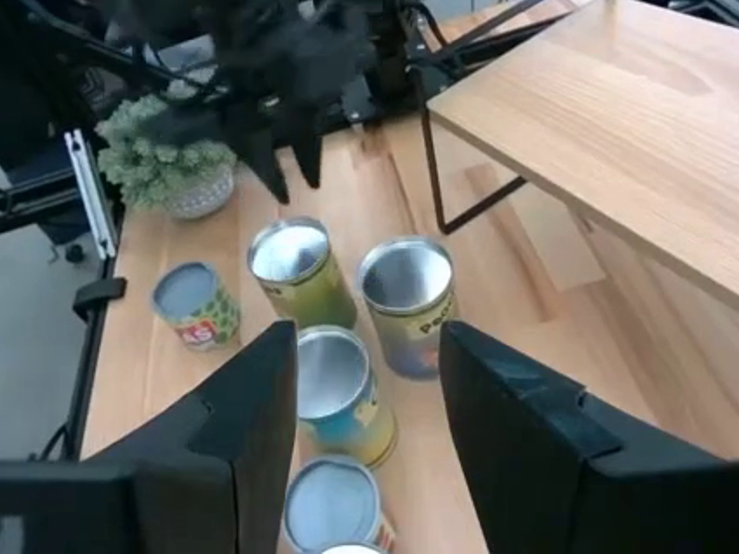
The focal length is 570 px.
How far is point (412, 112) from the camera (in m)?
0.686
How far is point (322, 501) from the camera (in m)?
0.356
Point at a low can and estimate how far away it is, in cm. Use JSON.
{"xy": [348, 421], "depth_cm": 35.6}
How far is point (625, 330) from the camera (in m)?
0.431
